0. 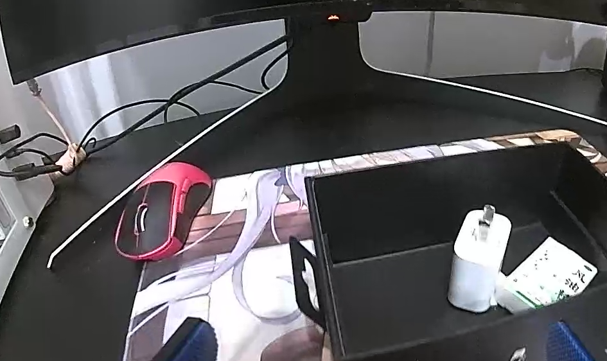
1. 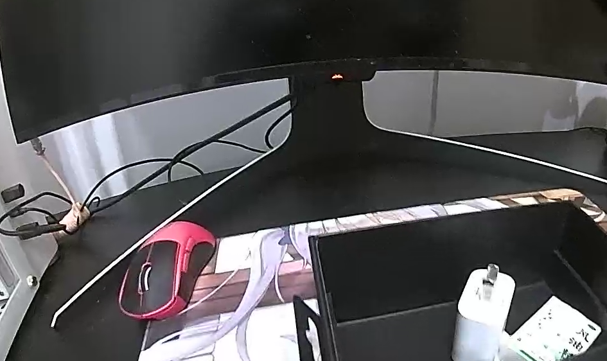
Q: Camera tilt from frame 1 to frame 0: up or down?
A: Down.
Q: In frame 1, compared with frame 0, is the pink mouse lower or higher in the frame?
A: Lower.
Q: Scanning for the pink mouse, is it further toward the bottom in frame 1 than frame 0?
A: Yes.
